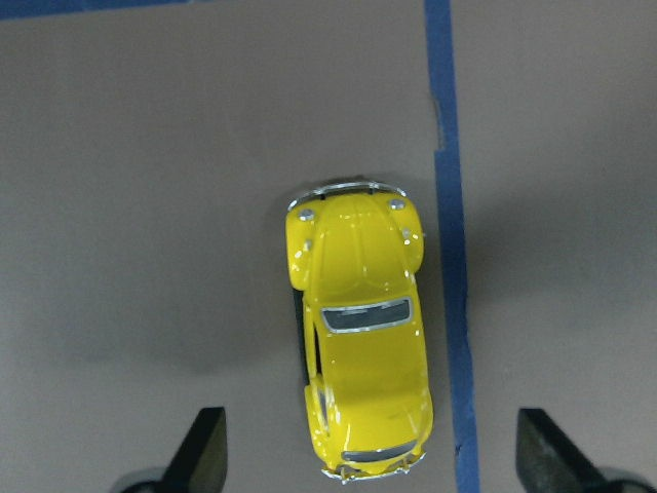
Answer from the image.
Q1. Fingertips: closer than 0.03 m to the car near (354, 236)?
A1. No

